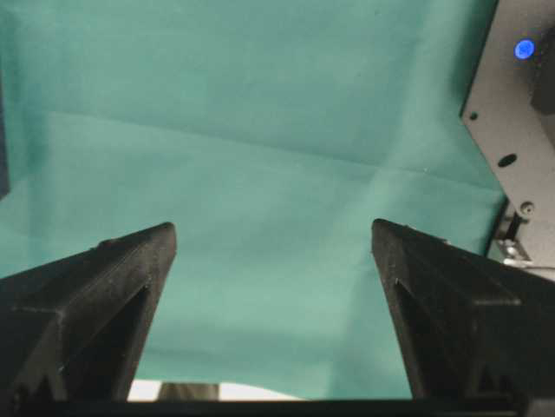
What's the camera's distance to pixel (192, 86)?
A. 905 mm
B. 386 mm
C. 591 mm
-> B. 386 mm
Could you check which is nearer to the camera, pixel (82, 181) or pixel (440, 21)?
A. pixel (82, 181)
B. pixel (440, 21)
-> B. pixel (440, 21)
Please tell me the depth of pixel (61, 43) as seen from the camera.
A. 609 mm
B. 379 mm
-> B. 379 mm
which of pixel (20, 43) and pixel (170, 306) does the camera see from farther away
A. pixel (170, 306)
B. pixel (20, 43)
-> A. pixel (170, 306)
Let me know whether pixel (280, 197) is farther from the camera than 200 mm.
A. No
B. Yes
-> B. Yes
How long would a straight line from pixel (61, 43) to pixel (192, 86) be?
A. 57 mm
B. 36 mm
C. 92 mm
-> C. 92 mm
